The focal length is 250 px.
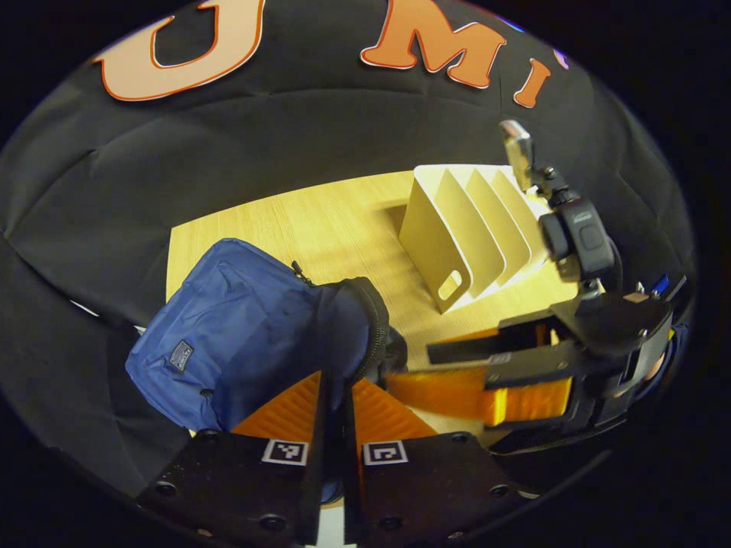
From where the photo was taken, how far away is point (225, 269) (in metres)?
0.339

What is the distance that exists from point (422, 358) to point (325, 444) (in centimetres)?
38.0

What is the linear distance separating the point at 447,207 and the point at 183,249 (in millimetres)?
623

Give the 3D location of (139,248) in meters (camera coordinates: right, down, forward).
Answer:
(-0.584, -0.082, 0.432)

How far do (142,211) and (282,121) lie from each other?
40.2 cm

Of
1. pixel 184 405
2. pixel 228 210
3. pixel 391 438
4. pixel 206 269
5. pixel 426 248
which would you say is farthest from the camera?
pixel 228 210

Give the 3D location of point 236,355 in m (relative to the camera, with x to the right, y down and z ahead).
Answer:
(-0.181, 0.133, 0.296)

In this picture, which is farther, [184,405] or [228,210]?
[228,210]

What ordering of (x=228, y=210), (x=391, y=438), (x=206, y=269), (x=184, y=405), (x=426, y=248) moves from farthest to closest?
(x=228, y=210)
(x=426, y=248)
(x=206, y=269)
(x=184, y=405)
(x=391, y=438)

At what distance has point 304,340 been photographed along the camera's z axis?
33.0 centimetres

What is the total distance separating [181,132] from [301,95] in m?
0.240

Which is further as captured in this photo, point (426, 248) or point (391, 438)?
point (426, 248)

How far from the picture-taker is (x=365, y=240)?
54.6 cm

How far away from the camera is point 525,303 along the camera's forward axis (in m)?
0.507

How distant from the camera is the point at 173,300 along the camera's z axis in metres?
0.295

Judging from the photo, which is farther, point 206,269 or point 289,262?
point 289,262

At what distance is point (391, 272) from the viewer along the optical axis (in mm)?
506

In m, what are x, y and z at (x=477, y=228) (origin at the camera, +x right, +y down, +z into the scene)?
(0.207, -0.092, 0.405)

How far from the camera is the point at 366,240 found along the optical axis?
0.545 metres

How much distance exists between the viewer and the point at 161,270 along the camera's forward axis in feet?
1.681

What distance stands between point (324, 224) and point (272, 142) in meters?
0.247

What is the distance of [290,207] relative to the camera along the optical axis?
1.900 ft

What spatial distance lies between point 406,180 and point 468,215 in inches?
13.27
